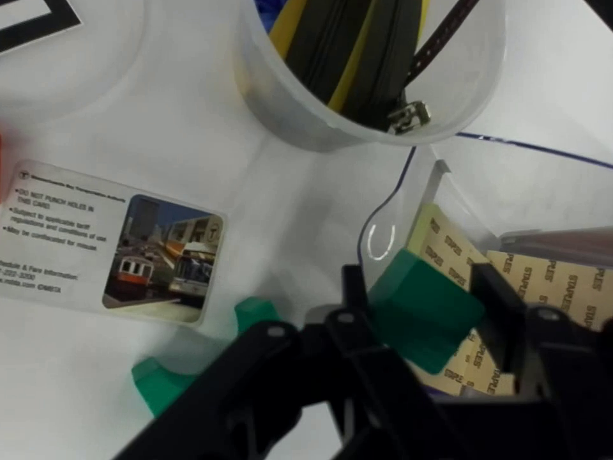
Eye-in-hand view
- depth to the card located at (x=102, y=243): 8.0 in
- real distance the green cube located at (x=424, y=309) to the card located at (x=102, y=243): 5.4 in
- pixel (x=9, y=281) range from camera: 7.5 in
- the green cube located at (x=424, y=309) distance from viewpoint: 5.8 in
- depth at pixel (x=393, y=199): 7.8 in
